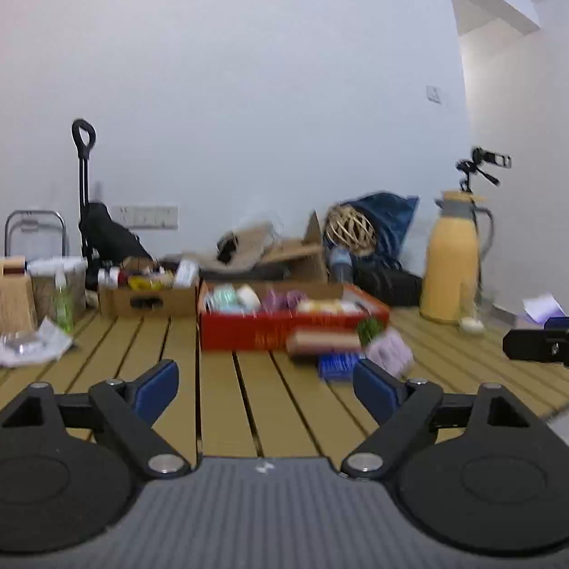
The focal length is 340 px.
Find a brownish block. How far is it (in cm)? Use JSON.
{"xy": [323, 341], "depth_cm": 48.0}
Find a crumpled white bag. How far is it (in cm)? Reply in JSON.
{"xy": [23, 348], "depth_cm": 45.9}
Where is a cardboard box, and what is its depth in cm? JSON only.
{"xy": [150, 300], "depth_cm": 67.6}
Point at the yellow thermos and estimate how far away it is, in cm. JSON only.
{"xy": [450, 268], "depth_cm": 69.1}
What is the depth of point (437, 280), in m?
0.72
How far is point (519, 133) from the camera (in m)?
1.85
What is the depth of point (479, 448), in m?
0.06
